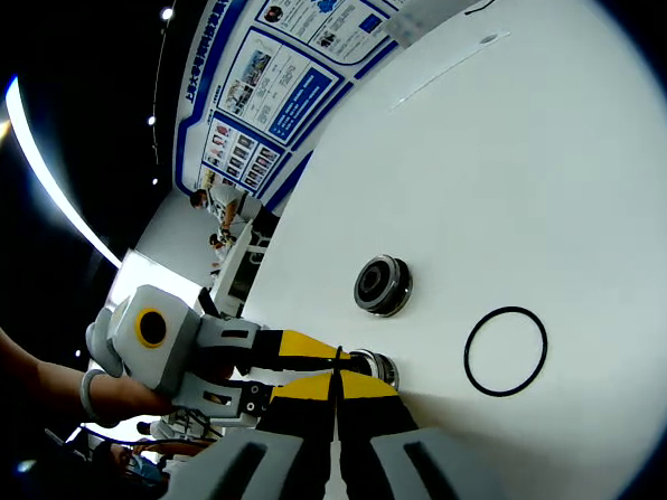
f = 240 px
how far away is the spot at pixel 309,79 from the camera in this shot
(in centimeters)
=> 183 cm
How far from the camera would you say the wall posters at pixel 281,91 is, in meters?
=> 1.98 m
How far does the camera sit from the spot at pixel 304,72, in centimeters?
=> 176 cm
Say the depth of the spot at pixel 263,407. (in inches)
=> 5 in
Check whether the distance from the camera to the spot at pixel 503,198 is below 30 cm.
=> yes
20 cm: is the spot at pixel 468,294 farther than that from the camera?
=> no
